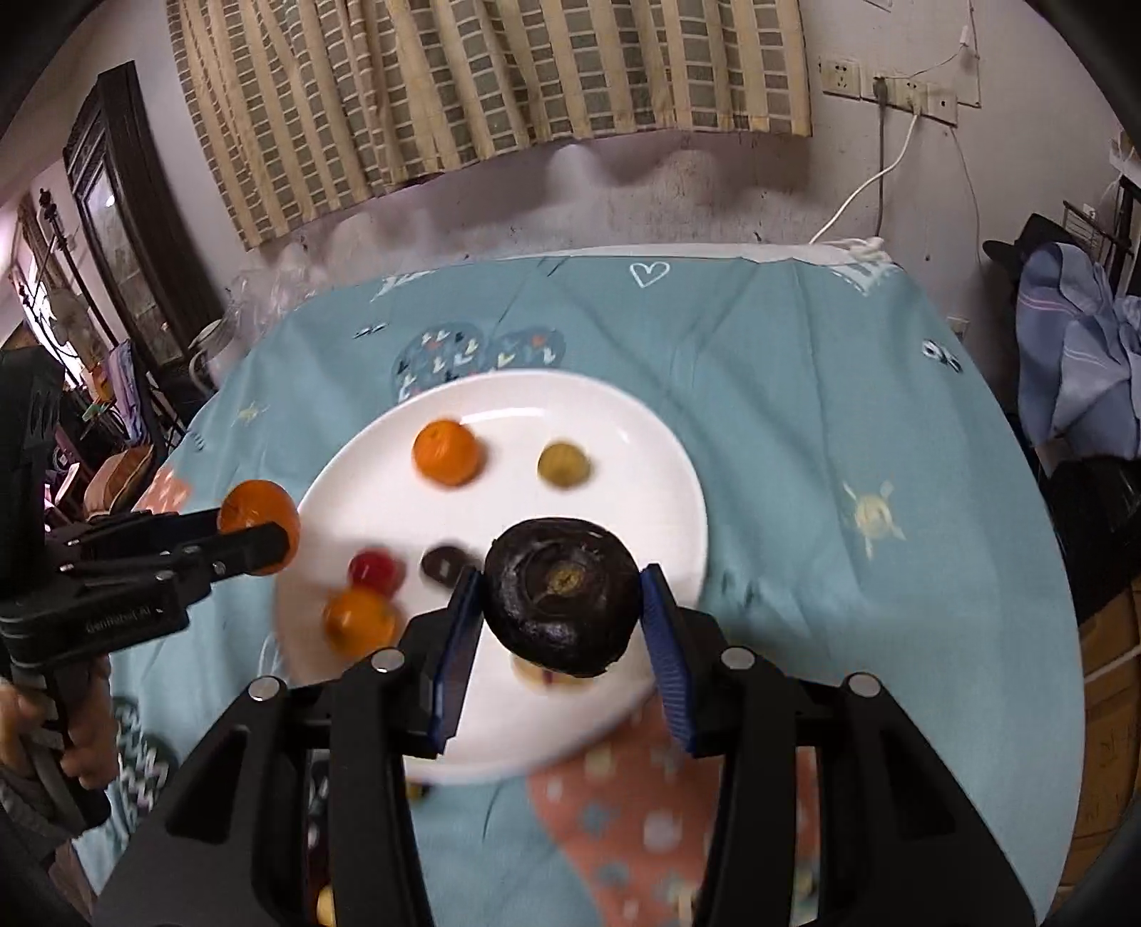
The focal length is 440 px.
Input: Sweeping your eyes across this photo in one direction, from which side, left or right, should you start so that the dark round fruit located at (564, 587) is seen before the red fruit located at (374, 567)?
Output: right
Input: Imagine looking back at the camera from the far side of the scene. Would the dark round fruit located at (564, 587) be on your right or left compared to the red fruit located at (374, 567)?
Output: left
